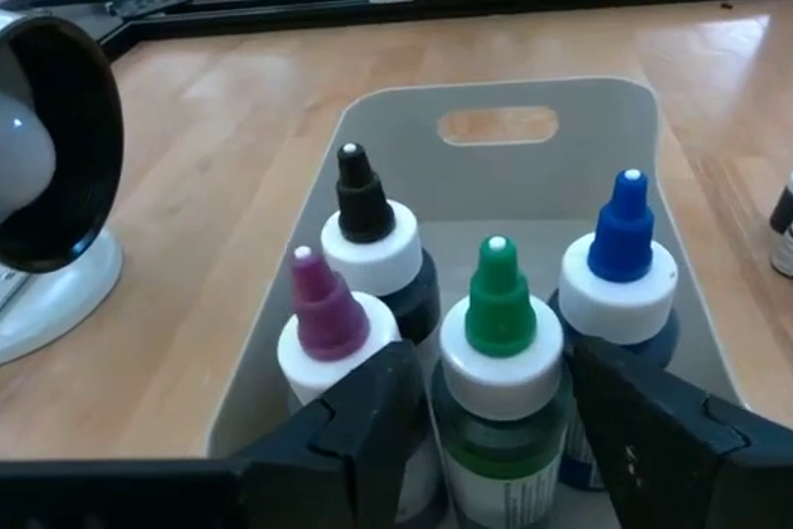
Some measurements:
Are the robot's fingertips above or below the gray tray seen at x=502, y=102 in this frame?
Below
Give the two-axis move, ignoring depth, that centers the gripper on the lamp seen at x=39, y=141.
Left by 195mm, then up by 34mm
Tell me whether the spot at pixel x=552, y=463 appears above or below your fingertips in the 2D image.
Below
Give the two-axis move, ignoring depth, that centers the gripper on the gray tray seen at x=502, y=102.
Right by 16mm, then up by 50mm
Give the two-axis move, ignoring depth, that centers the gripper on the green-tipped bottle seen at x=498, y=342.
Right by 0mm, then up by 7mm
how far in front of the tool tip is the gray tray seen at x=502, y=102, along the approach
146mm
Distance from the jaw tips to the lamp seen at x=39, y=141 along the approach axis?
126mm
